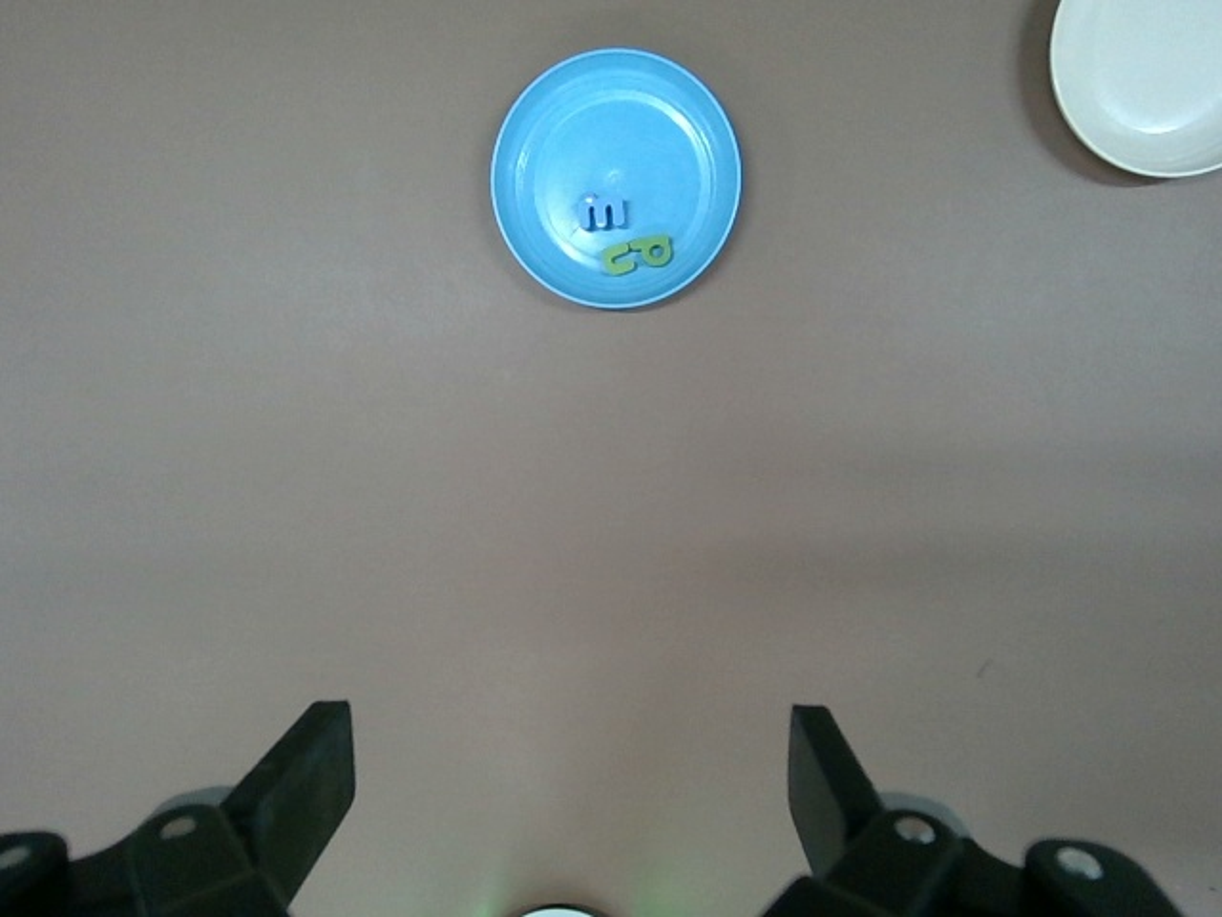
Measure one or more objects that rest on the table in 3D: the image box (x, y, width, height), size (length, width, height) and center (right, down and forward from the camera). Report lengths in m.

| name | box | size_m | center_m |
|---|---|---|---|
| blue plate | [491, 48, 250, 261] | [0.195, 0.193, 0.020] | [0.004, -0.223, 0.603] |

